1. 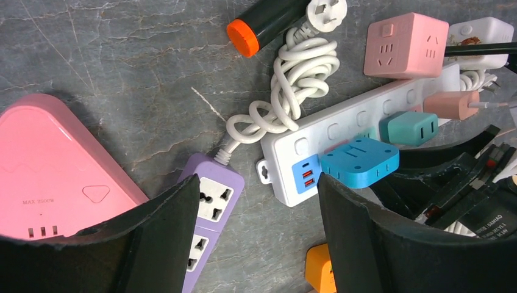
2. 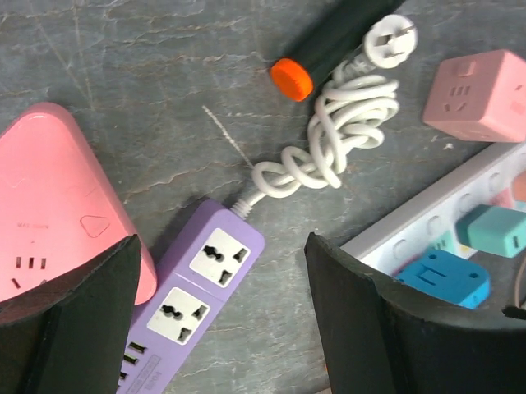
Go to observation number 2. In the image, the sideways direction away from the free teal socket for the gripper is left.
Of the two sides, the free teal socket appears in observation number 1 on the right.
